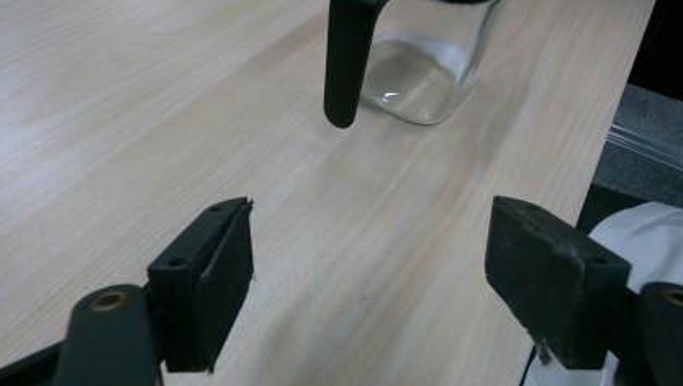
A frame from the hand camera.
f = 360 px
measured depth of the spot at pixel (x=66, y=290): 5 inches
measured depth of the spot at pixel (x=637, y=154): 35 inches
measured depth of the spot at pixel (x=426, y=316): 5 inches
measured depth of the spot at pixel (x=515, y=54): 9 inches
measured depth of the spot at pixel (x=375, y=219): 6 inches
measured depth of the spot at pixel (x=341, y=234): 6 inches
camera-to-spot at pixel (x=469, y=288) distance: 6 inches
